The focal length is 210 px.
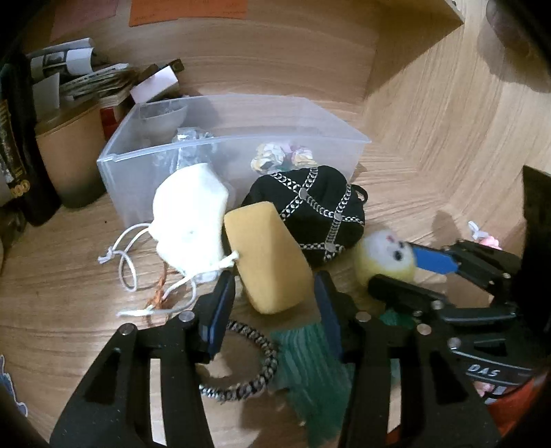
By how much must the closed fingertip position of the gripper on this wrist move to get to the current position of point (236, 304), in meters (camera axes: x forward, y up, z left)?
(0.005, -0.021, 0.026)

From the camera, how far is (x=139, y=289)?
5.04 inches

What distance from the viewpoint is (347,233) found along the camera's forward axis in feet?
0.56

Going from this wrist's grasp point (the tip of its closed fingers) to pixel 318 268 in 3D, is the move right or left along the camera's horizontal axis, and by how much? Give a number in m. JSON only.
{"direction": "right", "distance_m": 0.035}

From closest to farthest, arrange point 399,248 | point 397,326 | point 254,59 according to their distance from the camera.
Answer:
point 397,326, point 399,248, point 254,59

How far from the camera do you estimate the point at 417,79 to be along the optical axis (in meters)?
0.28

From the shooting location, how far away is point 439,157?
29.7 centimetres

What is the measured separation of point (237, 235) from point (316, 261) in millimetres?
66

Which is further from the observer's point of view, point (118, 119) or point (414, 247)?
point (118, 119)

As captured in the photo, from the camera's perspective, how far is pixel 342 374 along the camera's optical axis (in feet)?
0.29

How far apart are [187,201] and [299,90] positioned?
1.309 feet

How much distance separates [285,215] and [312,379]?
11.7cm

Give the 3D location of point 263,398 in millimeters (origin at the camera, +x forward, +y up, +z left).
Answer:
(92, -103, 7)

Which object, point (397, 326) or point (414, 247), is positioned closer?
point (397, 326)

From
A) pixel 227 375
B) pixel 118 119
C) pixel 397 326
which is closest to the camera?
pixel 397 326

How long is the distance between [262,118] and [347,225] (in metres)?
0.21

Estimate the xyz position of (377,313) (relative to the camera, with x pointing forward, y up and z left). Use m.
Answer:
(0.140, -0.071, -0.081)

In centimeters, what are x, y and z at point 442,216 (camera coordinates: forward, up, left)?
(25.5, 1.0, -26.2)

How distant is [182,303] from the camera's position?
0.13 metres

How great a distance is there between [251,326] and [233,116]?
271 millimetres

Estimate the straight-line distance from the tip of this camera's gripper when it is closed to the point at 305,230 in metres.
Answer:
0.05

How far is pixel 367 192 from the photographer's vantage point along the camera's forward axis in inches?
10.22

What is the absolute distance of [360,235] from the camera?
17.8 cm

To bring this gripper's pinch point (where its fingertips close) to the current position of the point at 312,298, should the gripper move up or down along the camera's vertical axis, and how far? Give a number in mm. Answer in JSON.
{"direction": "down", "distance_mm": 21}

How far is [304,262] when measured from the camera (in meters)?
0.12

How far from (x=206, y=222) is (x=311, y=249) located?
77mm

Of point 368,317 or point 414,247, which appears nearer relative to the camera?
point 368,317
